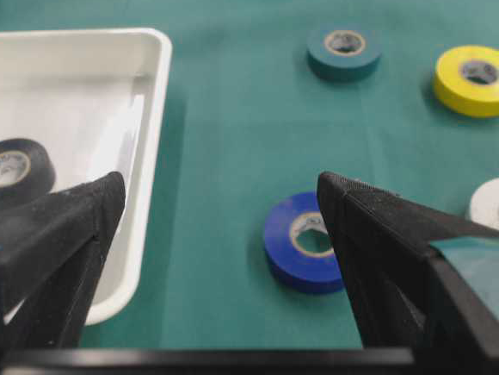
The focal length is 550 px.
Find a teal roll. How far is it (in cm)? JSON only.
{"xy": [342, 49], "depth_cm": 53.1}
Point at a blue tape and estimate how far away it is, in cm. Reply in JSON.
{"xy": [306, 273], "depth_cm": 37.0}
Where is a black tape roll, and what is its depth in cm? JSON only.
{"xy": [12, 172], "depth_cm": 44.6}
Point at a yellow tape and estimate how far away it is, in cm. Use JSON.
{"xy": [467, 69], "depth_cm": 49.4}
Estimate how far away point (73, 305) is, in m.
0.129
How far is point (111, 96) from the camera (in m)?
0.522
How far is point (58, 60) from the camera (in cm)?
53.6
